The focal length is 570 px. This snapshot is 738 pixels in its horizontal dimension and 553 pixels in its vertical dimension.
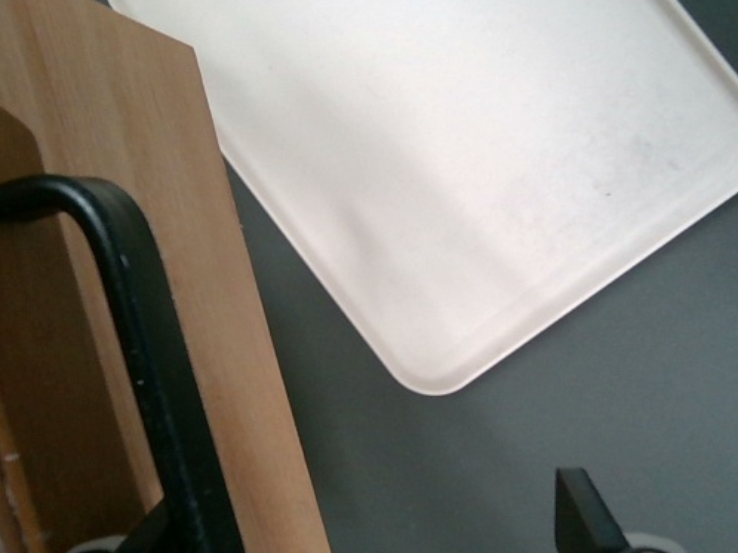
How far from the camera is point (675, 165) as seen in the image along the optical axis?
1.046 ft

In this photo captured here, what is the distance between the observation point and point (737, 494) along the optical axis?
33.5cm

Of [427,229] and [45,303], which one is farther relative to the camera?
[427,229]

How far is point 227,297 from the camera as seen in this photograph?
207mm

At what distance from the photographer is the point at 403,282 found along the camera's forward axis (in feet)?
1.246

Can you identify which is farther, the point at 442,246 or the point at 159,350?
the point at 442,246

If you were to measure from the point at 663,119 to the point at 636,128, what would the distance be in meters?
0.015

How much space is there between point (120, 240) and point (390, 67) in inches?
11.16

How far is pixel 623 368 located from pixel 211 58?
34.0 centimetres

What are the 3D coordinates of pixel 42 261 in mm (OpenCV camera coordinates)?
(-76, -3, 139)

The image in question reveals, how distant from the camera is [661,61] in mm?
313

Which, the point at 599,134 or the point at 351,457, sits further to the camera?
the point at 351,457

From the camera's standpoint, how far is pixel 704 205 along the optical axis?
1.038 feet

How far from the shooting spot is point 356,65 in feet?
1.208

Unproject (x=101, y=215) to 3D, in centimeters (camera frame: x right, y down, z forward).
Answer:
(-5.2, -1.2, 11.6)

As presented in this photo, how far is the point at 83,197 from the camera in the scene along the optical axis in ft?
0.385

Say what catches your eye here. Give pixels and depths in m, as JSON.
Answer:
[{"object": "handle", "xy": [143, 326], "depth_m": 0.112}]

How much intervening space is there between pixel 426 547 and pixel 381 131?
29.4 cm
